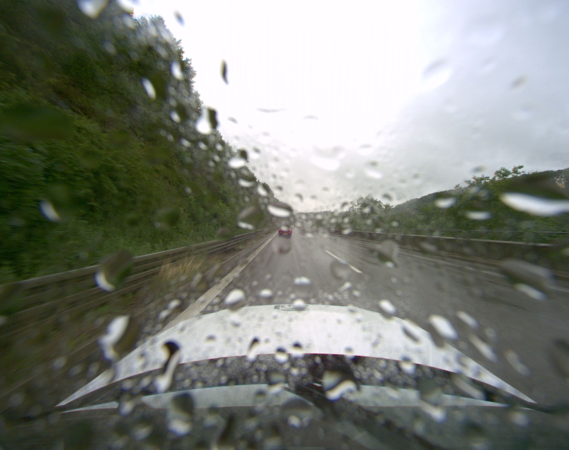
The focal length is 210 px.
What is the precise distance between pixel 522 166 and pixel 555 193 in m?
3.41

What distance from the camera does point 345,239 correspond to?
895 inches

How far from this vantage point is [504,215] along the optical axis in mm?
13179

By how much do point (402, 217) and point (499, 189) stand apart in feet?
103

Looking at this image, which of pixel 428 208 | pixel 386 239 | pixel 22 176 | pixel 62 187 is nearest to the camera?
pixel 22 176

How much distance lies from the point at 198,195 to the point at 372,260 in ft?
39.6

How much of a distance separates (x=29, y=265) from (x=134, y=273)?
1657 millimetres

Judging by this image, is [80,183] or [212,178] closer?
[80,183]

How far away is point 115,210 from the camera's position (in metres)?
6.95

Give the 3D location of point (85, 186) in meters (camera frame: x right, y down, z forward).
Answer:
(-5.31, -0.95, 5.57)

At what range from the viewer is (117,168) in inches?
256

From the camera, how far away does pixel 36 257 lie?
394cm

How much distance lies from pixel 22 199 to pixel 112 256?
1655mm

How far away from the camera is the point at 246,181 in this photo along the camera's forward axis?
4634 cm

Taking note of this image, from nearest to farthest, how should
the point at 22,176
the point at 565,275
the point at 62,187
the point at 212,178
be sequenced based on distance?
1. the point at 22,176
2. the point at 62,187
3. the point at 565,275
4. the point at 212,178

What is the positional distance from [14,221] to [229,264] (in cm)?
555

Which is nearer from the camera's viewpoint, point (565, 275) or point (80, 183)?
point (80, 183)

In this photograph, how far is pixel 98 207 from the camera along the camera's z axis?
6.15m

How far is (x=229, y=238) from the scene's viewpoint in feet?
36.2

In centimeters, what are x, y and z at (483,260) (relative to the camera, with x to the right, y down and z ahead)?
(733, 135, 802)

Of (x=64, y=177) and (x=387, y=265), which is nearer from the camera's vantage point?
(x=64, y=177)

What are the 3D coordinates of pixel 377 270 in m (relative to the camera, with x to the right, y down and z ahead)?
(2.95, 1.54, 7.06)

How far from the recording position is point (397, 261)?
8.93 metres
